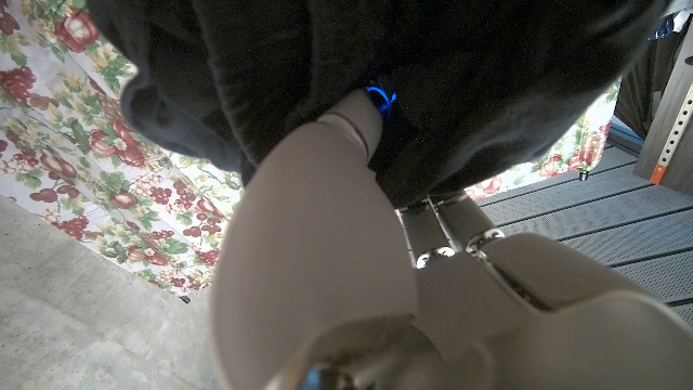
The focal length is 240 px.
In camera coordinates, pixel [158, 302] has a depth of 100.6 centimeters.
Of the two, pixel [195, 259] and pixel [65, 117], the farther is pixel [195, 259].
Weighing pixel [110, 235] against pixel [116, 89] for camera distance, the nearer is pixel [116, 89].
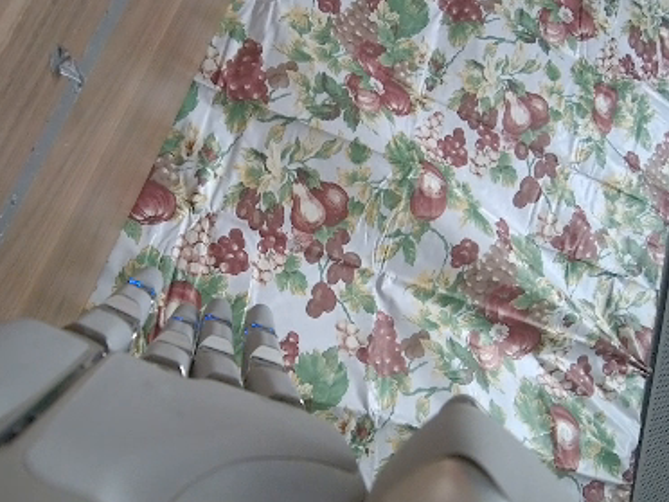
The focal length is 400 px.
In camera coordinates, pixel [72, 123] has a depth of 26.5 centimeters.
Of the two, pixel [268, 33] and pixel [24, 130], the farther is pixel [268, 33].
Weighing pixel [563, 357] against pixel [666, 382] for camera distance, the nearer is pixel [563, 357].
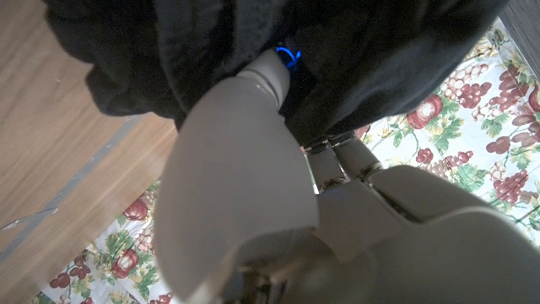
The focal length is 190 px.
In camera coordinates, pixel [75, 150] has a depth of 20.4 centimeters.
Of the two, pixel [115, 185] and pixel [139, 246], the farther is pixel [139, 246].
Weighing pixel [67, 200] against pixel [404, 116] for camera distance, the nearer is pixel [67, 200].
